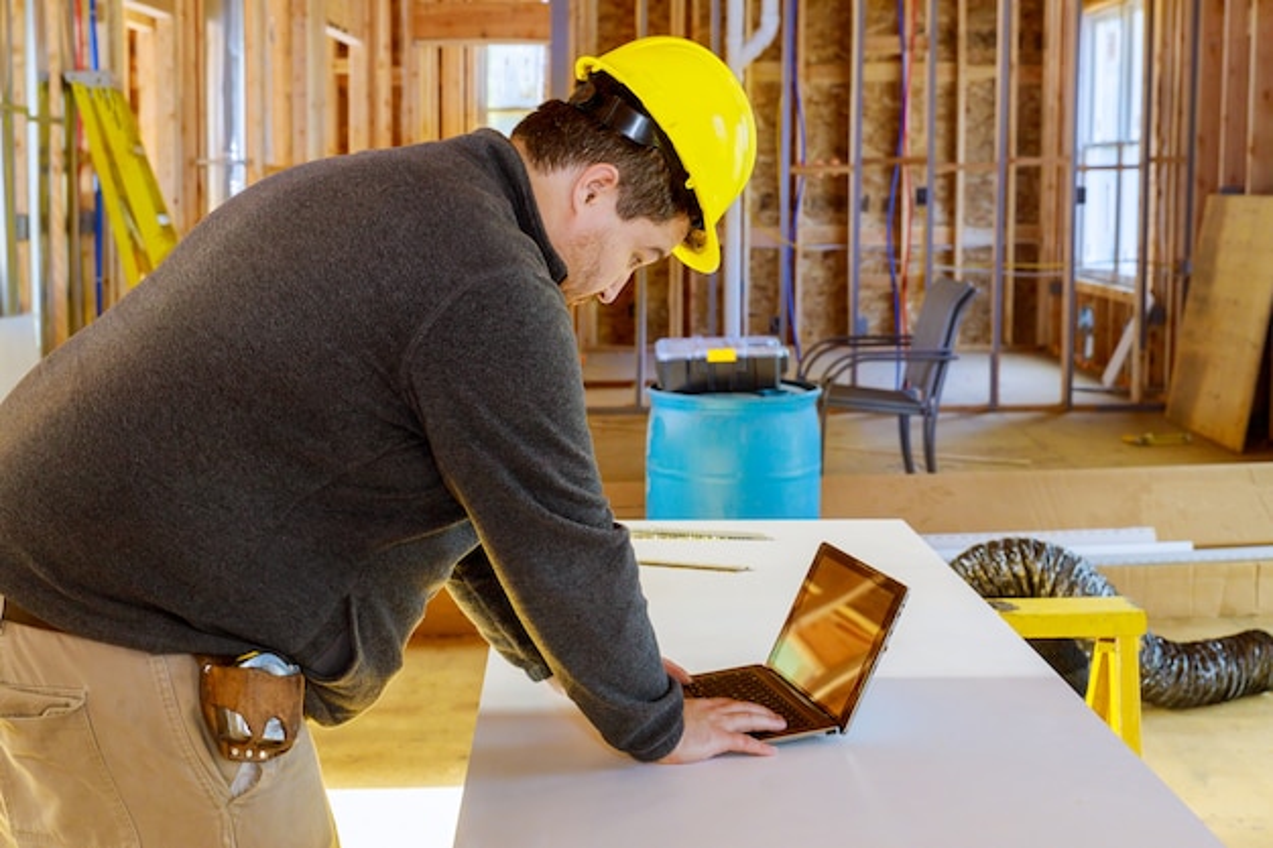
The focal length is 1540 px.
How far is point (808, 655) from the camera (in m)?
1.836
